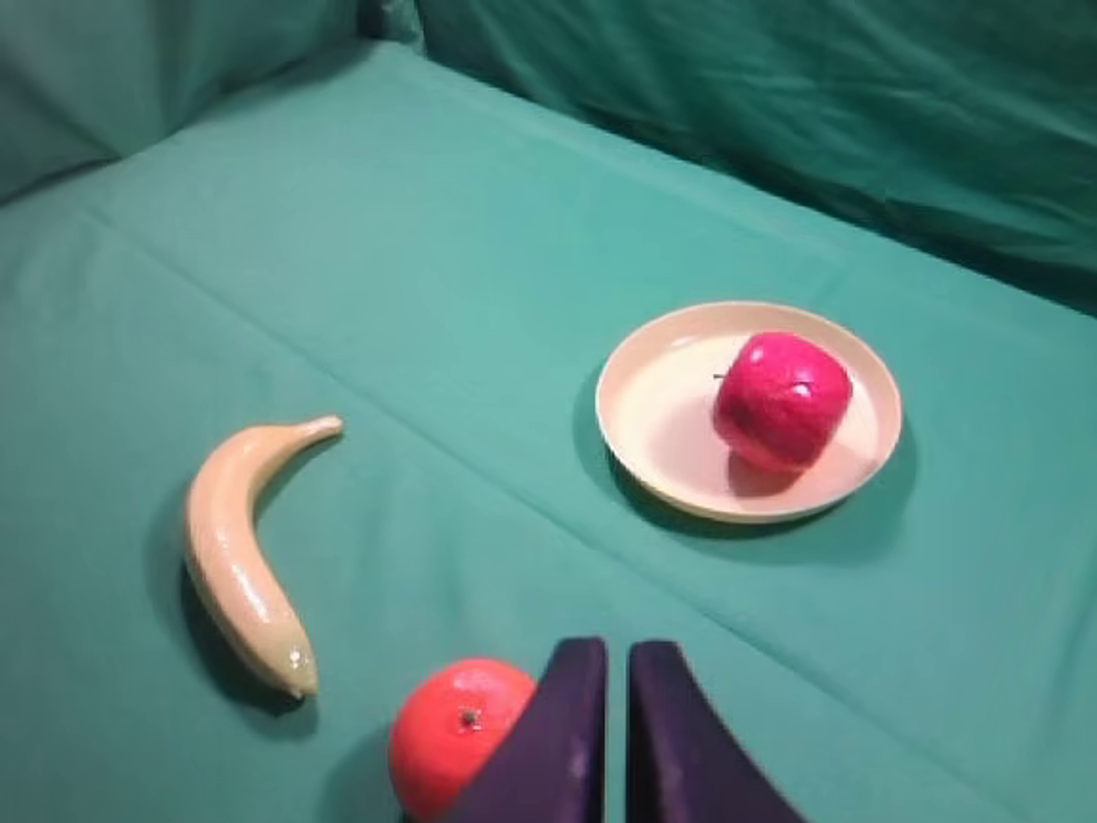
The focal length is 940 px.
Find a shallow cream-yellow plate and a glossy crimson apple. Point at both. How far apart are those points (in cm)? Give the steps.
Shallow cream-yellow plate: at (659, 409), depth ≈ 59.4 cm
Glossy crimson apple: at (783, 400), depth ≈ 50.2 cm
Difference in the image plane ≈ 6.1 cm
Depth difference = 59.4 − 50.2 = 9.2 cm
Total distance = √(difference in the image plane² + depth difference²) = √(6.1² + 9.2²) = 11.0 cm
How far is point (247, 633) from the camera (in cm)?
46.3
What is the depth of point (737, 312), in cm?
63.6
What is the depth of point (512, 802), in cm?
8.0
